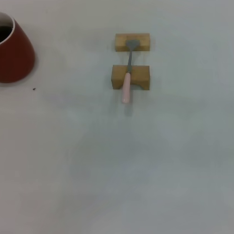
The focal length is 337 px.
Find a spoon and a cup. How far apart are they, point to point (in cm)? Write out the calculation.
Spoon: at (127, 78), depth ~ 53.0 cm
Cup: at (6, 55), depth ~ 52.0 cm
Offset across the image ~ 18.6 cm
Depth offset = 53.0 - 52.0 = 1.0 cm
Straight-line distance = sqrt(offset across the image**2 + depth offset**2) = sqrt(18.6**2 + 1.0**2) = 18.6 cm
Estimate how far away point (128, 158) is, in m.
0.504
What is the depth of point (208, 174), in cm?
49.2
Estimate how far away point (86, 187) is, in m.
0.482
